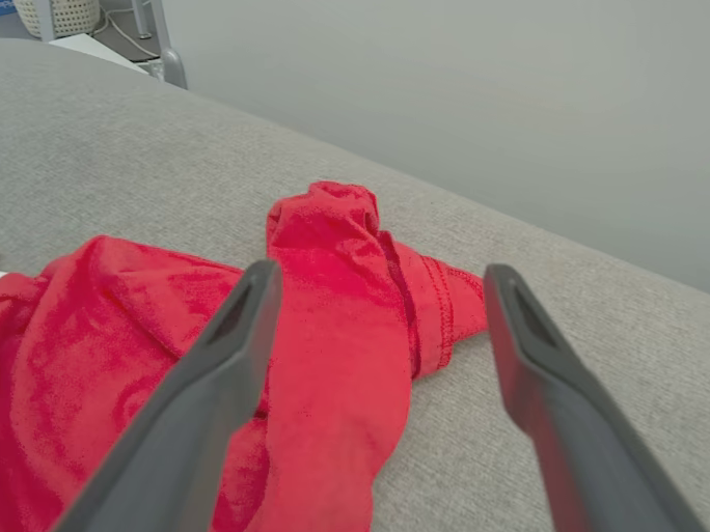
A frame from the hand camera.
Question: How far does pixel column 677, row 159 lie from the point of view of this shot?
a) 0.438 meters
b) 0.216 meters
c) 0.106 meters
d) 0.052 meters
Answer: a) 0.438 meters

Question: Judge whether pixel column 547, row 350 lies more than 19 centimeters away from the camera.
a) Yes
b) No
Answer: b) No

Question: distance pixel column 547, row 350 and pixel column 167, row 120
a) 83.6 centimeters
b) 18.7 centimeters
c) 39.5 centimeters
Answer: c) 39.5 centimeters

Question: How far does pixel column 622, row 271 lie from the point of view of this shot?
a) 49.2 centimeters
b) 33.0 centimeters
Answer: b) 33.0 centimeters

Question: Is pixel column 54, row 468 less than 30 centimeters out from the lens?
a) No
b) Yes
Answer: b) Yes

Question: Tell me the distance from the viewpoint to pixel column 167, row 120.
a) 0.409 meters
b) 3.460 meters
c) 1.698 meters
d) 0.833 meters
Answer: a) 0.409 meters

